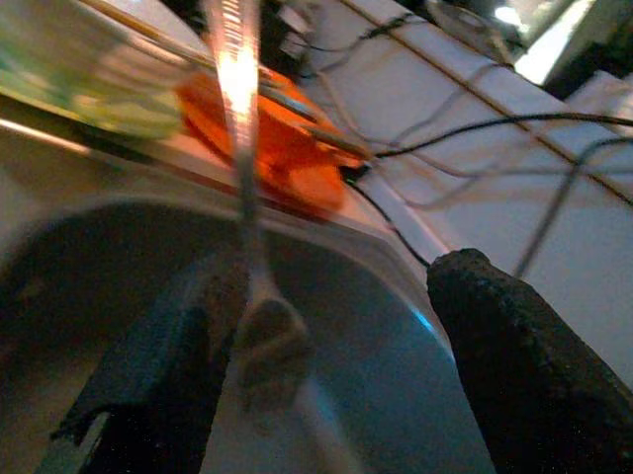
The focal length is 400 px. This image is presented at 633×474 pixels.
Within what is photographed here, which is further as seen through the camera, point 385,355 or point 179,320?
point 385,355

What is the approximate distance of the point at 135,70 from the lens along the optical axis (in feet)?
0.73

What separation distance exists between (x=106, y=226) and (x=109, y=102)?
8.1 centimetres

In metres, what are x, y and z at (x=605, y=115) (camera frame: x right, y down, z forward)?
(0.293, -0.115, 0.391)

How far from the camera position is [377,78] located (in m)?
0.61

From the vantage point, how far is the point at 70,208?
18.9 cm

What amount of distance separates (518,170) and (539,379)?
0.43 m

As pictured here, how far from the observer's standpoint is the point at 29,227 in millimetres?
162

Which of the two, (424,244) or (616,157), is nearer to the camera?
(616,157)

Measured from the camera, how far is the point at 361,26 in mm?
653

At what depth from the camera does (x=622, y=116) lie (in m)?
0.39

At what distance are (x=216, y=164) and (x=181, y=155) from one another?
0.03 meters

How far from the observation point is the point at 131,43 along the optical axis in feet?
0.68

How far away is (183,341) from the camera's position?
0.07 metres

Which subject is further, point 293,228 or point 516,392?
point 293,228

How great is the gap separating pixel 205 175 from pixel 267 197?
6.5 centimetres

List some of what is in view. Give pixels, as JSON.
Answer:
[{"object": "thin metal utensil", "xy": [242, 187]}]

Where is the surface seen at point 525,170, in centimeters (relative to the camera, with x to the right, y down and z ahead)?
(23.2, -6.5, 42.8)
